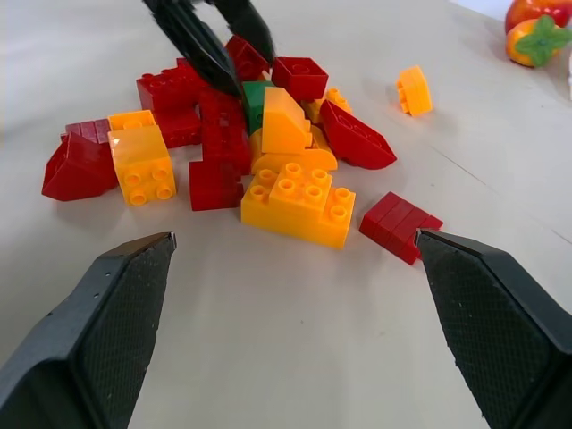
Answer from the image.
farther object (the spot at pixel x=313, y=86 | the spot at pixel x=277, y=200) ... the spot at pixel x=313, y=86
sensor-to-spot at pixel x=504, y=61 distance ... 452 millimetres
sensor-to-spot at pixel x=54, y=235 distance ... 192 millimetres
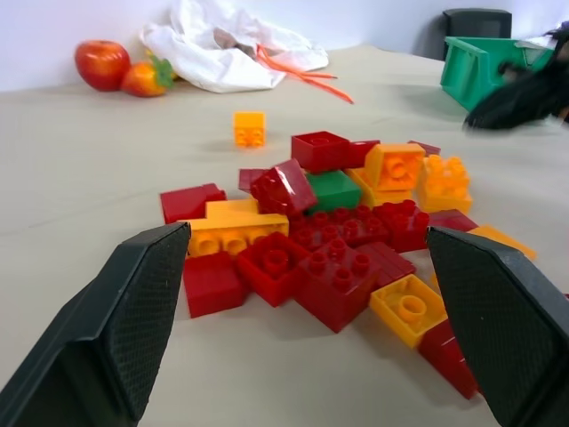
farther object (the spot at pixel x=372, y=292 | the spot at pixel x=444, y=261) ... the spot at pixel x=372, y=292
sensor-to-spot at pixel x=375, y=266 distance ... 177 millimetres
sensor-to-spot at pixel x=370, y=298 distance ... 185 millimetres
